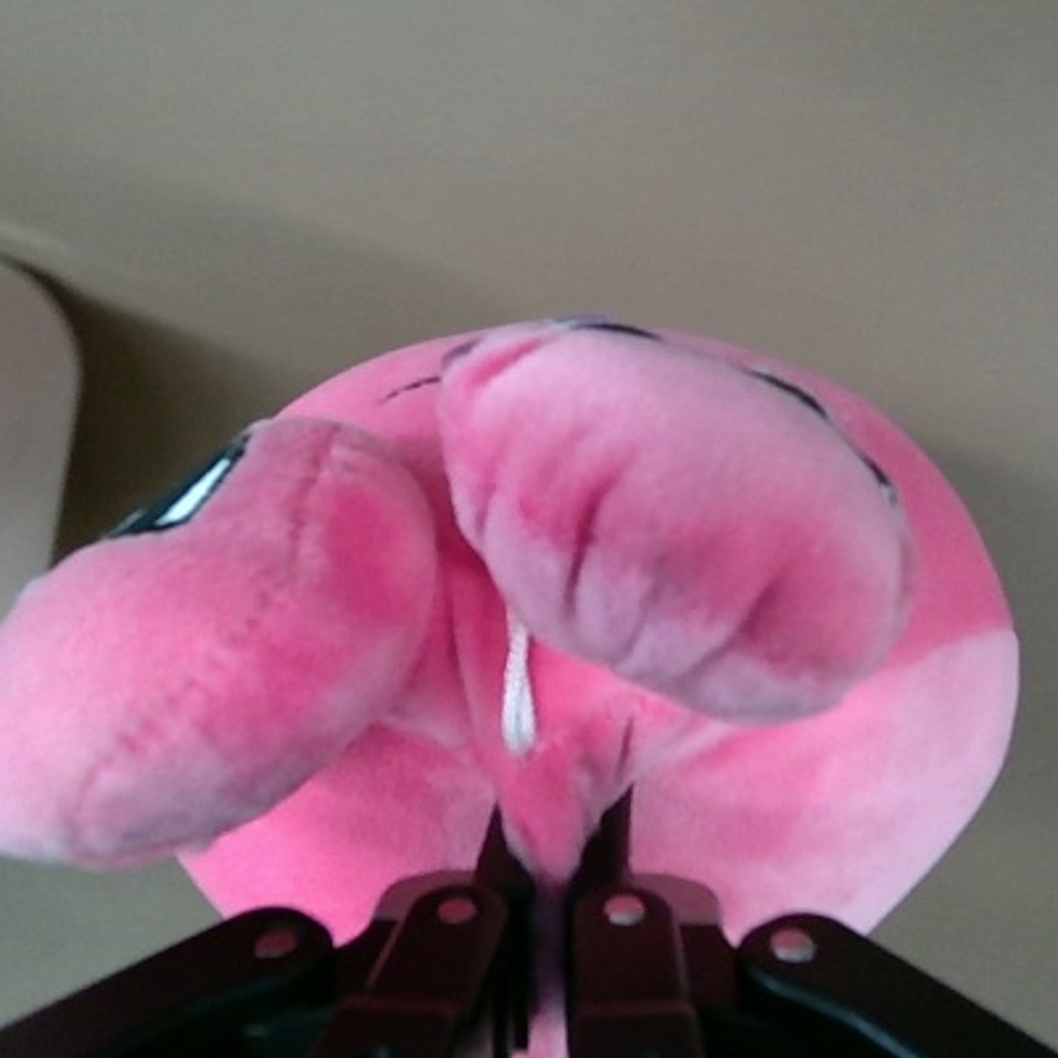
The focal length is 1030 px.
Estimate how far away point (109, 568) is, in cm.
12.1
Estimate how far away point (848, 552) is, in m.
0.128
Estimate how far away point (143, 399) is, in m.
0.434
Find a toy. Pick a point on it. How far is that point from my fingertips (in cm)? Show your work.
Where the fingertips would meet: at (572, 837), depth ~ 16.4 cm
Toy: at (581, 621), depth ~ 12.4 cm
Ahead = object depth - fingertip depth = 12.4 - 16.4 = -4.0 cm
Right of the fingertips ~ 0.4 cm
Down from the fingertips ~ -4.1 cm
Total distance = sqrt(ahead**2 + right**2 + down**2) = sqrt((-4.0)**2 + 0.4**2 + (-4.1)**2) = 5.7 cm
